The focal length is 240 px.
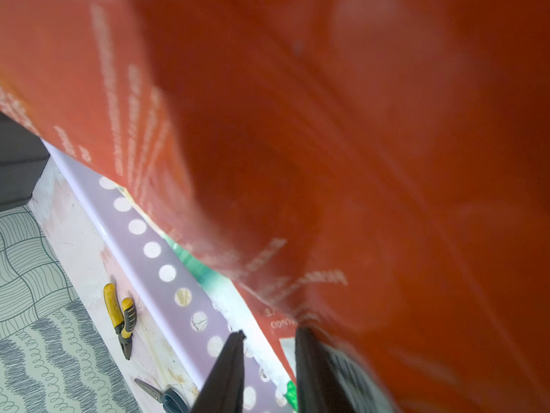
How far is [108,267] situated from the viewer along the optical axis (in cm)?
36.4

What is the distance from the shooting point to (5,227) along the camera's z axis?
1.649ft

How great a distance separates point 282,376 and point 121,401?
0.596 m

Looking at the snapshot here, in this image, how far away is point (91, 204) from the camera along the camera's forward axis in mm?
135

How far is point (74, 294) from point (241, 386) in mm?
644

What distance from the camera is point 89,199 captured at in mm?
135

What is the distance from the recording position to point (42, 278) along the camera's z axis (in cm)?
50.9

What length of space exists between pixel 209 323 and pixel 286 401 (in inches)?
2.40

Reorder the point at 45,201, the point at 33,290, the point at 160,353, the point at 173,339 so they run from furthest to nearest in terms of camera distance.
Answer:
the point at 33,290
the point at 45,201
the point at 160,353
the point at 173,339

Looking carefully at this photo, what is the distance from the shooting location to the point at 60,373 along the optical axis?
46.9 cm

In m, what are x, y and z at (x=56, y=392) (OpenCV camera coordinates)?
(-0.422, 0.335, 0.456)

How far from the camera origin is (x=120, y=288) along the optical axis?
0.358 m

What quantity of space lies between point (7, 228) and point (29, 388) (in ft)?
0.991

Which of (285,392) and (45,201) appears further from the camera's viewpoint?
(45,201)

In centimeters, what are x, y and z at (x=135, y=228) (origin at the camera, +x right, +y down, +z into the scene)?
(-8.2, 1.2, 14.1)

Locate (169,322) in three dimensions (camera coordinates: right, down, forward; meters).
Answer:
(-0.056, 0.058, 0.128)

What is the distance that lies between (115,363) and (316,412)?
0.664 metres

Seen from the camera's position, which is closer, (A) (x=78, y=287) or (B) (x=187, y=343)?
(B) (x=187, y=343)

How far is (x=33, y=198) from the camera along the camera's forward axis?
0.471 metres

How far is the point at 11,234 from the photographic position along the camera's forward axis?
19.82 inches

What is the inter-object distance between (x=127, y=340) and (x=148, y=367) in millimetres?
53

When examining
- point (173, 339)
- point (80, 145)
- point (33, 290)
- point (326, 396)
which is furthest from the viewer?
point (33, 290)

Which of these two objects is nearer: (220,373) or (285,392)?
(220,373)
